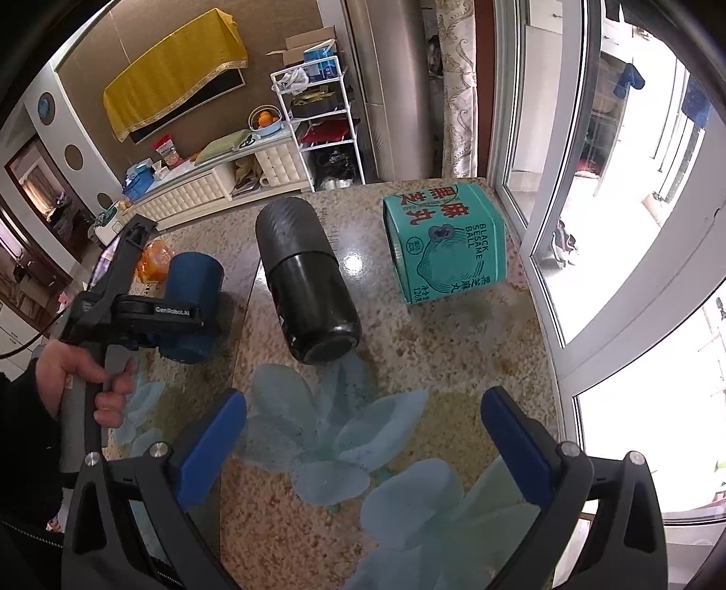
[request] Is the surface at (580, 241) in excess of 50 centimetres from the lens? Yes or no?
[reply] Yes
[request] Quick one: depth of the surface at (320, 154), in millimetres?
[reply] Approx. 1490 millimetres
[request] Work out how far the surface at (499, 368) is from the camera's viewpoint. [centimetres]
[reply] Approx. 23.0 centimetres
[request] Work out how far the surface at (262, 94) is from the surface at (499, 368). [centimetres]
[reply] Approx. 185.6 centimetres
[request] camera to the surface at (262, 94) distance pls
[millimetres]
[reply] Approx. 1320 millimetres
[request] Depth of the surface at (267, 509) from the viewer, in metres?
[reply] Approx. 0.191 metres
